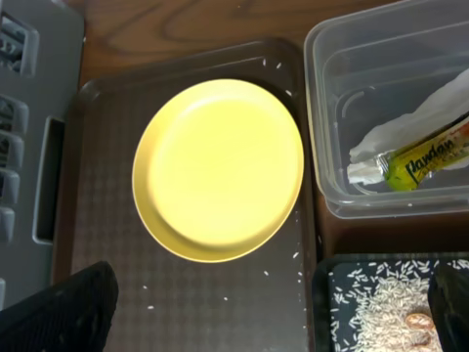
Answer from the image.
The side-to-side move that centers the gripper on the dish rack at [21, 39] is 28.9 cm left.
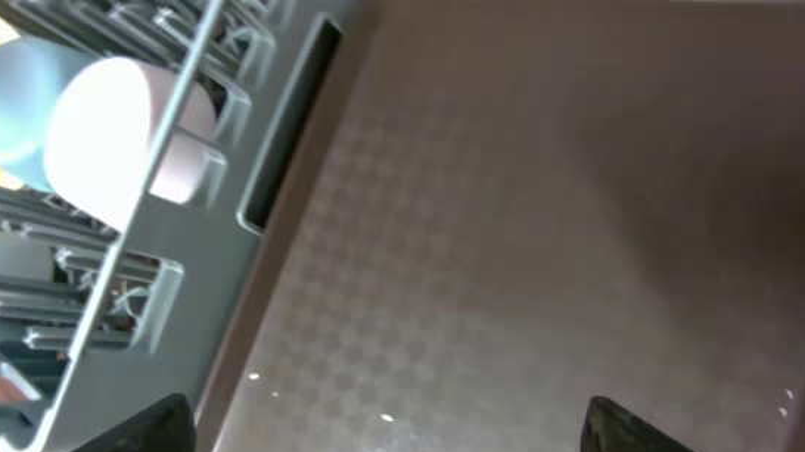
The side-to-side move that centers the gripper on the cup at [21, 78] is 26.2 cm left.
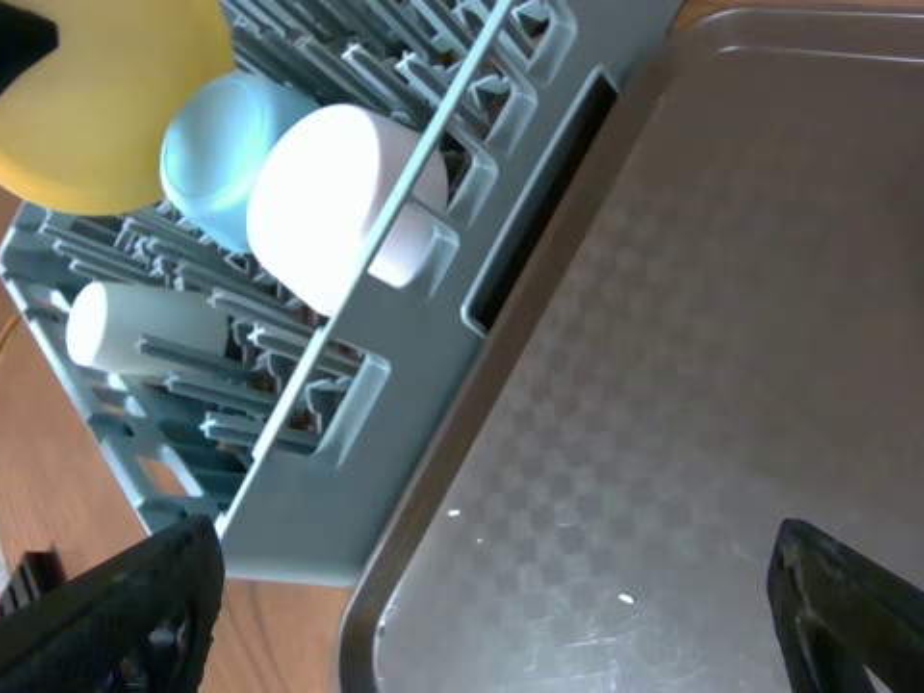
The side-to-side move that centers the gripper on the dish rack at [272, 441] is 9.6 cm left.
